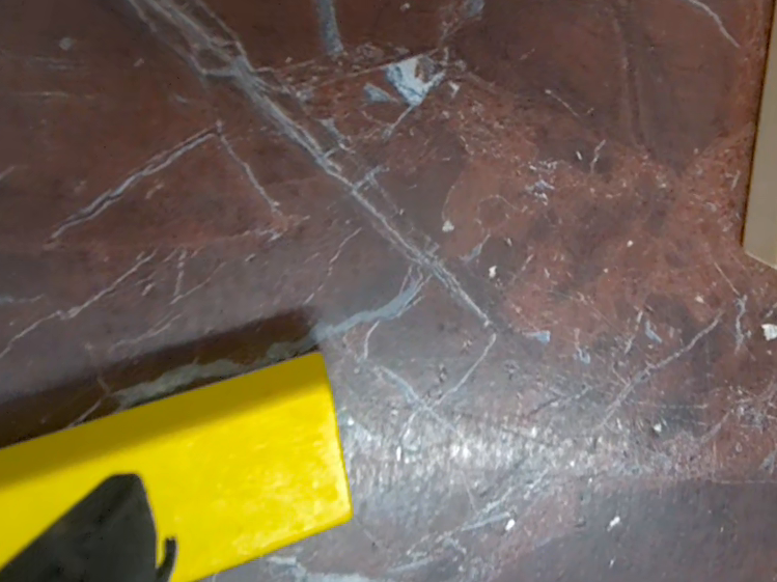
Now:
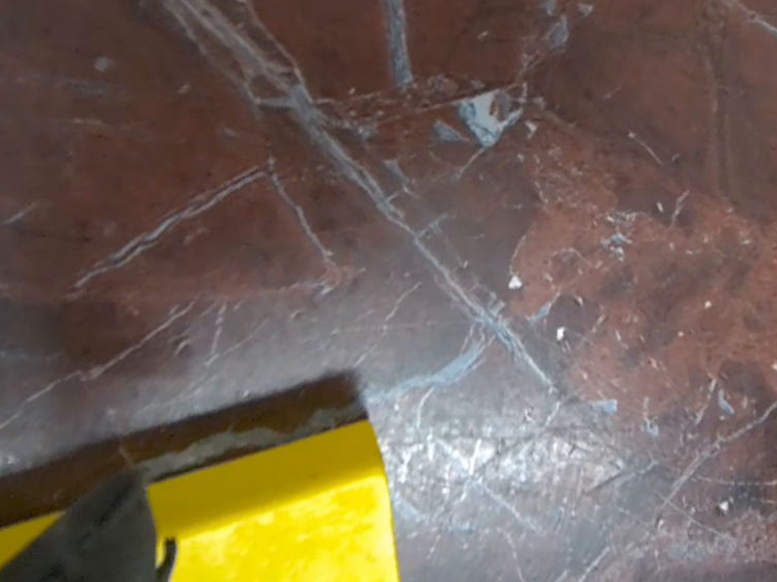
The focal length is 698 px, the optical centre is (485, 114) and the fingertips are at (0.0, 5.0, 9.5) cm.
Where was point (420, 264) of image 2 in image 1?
[359, 212]
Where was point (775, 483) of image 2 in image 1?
[705, 407]
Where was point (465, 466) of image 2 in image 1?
[411, 392]
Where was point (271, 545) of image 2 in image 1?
[230, 453]
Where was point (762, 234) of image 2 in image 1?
[678, 178]
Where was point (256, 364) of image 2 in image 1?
[216, 303]
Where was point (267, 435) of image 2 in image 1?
[229, 366]
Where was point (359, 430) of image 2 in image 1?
[312, 360]
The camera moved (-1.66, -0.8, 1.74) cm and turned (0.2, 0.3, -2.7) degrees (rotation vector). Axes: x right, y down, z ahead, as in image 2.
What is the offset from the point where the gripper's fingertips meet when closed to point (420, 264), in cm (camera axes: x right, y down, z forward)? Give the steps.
Match in image 1: (359, 212)
Lens distortion: small
Corrected for the turn = (359, 212) rotated by (-0.2, -0.3, 2.7) degrees = (351, 208)
Parallax in x = 351 - 420 = -69 px
Pixels from centre = 351 - 485 = -134 px
Depth = (focal length * move right - pixels from centre * move ahead) / parallax = (698 * (-1.66) - (-134) * 1.74) / (-69) = (-1158.68 - (-233.16)) / (-69) = -925.52 / (-69) = 13.4 cm
Right of the camera ~ -1.2 cm
Down from the camera ~ 2.7 cm
From the fingertips = (right, down, depth) - fingertips = (-1.2, 2.7, 13.4) - (0.0, 5.0, 9.5) = (-1.2, -2.3, 3.9) cm
If I closed now, would that point be between the fingertips? no
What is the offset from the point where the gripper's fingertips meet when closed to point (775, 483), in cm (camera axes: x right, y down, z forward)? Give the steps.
Match in image 1: (705, 407)
Lens distortion: small
Corrected for the turn = (705, 407) rotated by (-0.2, -0.3, 2.7) degrees = (687, 419)
Parallax in x = 687 - 775 = -88 px
Pixels from centre = 687 - 485 = 202 px
Depth = (focal length * move right - pixels from centre * move ahead) / parallax = (698 * (-1.66) - 202 * 1.74) / (-88) = (-1158.68 - 351.48) / (-88) = -1510.16 / (-88) = 17.2 cm
Right of the camera ~ 7.2 cm
Down from the camera ~ 8.5 cm
From the fingertips = (right, down, depth) - fingertips = (7.2, 8.5, 17.2) - (0.0, 5.0, 9.5) = (7.2, 3.5, 7.7) cm
If I closed now, would that point be between the fingertips? no
